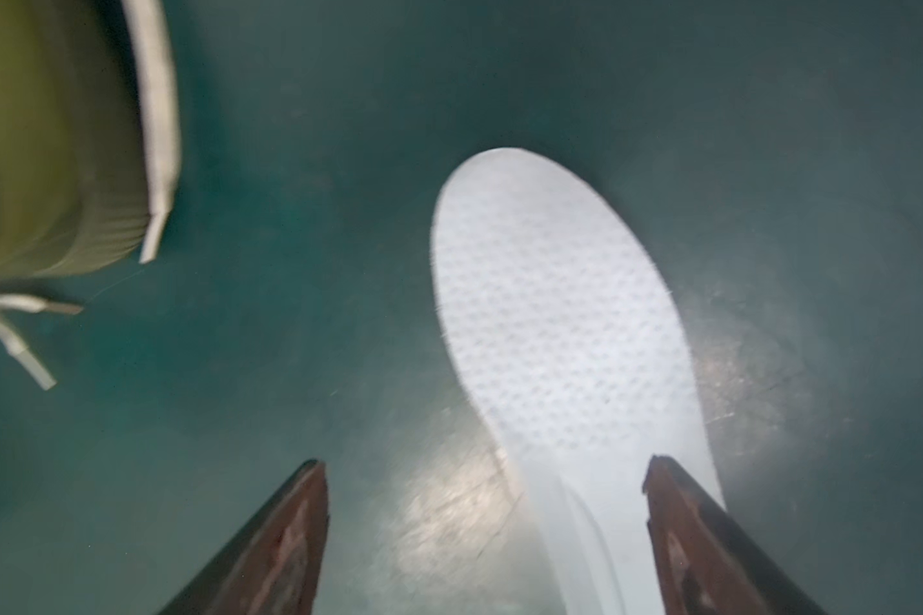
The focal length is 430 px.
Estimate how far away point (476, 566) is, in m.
0.191
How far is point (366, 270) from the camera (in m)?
0.187
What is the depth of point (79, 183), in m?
0.160
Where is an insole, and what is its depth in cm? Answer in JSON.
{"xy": [554, 306], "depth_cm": 16.7}
